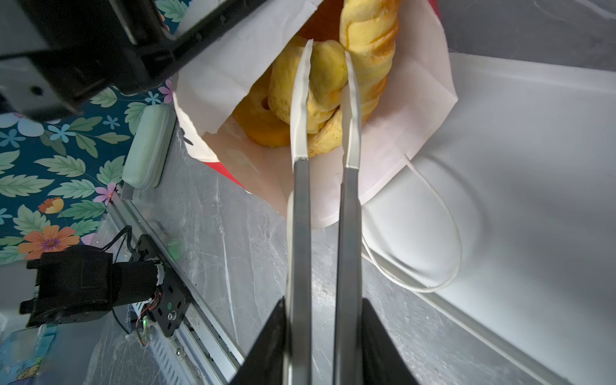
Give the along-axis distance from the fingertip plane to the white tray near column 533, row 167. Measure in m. 0.110 metres
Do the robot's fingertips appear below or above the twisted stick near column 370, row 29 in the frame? Below
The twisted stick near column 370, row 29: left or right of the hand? Right
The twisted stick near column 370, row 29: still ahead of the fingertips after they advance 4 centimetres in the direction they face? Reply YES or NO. YES
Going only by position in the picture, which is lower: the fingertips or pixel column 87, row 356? Pixel column 87, row 356
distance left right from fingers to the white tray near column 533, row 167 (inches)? 7.3 inches to the right
